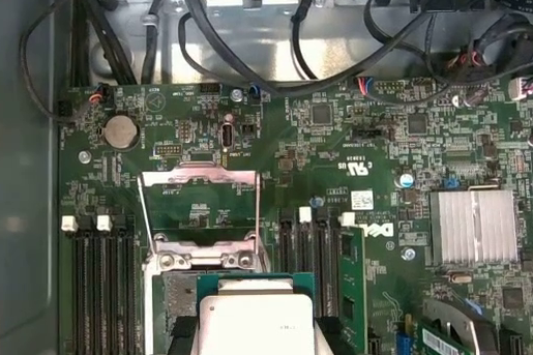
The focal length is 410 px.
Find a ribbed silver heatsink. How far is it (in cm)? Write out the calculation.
Location: (472, 224)
Edges: (433, 229), (516, 225)
Apparent size = √((516 - 433)² + (229 - 225)²) = 83 px
Real size ≈ 4.7 cm
Distance from the camera = focal length · real size / apparent size = 410 · 4.7 / 83 = 23.2 cm
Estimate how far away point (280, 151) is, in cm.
25.1
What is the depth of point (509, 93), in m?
0.250
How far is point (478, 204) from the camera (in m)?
0.237
